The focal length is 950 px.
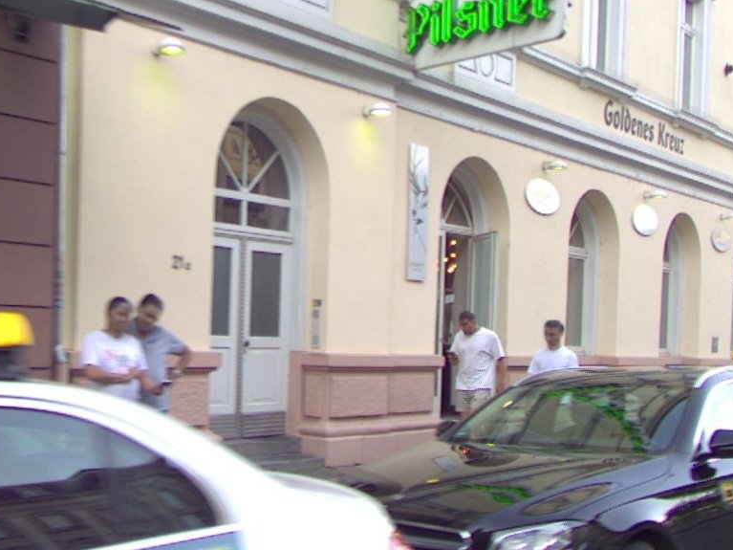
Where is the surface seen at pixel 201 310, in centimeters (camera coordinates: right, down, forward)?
(-159, 32, 910)

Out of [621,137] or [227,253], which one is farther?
[621,137]

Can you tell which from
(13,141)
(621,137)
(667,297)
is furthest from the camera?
(667,297)

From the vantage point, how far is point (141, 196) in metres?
8.54

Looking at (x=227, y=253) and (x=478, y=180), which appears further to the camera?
(x=478, y=180)

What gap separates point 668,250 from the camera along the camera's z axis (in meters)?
18.3

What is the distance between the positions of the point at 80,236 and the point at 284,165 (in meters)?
3.47

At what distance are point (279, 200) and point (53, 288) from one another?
3731 millimetres

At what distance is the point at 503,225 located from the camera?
14.1m

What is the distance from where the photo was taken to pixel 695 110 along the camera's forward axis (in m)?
18.8

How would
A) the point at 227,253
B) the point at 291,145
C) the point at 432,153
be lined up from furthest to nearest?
the point at 432,153 → the point at 291,145 → the point at 227,253

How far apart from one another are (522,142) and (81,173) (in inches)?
305

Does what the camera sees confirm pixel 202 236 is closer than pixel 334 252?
Yes

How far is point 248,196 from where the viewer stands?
10325mm

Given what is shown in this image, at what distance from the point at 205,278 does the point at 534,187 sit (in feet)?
21.8

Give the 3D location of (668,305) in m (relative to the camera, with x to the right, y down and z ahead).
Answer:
(5.58, 0.62, 20.02)

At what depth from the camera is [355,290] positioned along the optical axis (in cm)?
1104

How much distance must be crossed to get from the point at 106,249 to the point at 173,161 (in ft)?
3.77

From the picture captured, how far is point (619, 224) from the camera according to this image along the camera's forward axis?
17.0m

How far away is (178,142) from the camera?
8914mm

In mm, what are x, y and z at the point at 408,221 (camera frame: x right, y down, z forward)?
(458, -615, 12015)

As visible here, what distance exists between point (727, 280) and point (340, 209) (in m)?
12.0

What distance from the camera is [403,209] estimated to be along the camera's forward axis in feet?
39.2
